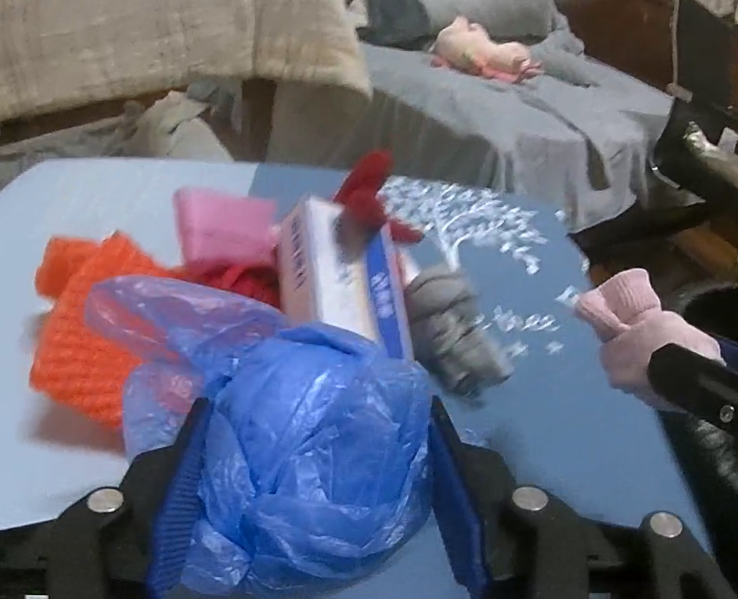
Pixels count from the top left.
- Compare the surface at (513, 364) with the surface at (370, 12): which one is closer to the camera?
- It's the surface at (513, 364).
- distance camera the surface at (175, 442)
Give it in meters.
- It's about 0.088 m away.
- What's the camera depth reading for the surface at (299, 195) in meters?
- That's 0.424 m.
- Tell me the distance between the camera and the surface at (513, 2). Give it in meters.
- It's about 1.413 m away.
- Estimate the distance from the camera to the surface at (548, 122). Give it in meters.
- 0.984 m from the camera.
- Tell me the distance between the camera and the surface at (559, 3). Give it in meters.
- Close to 2.452 m.
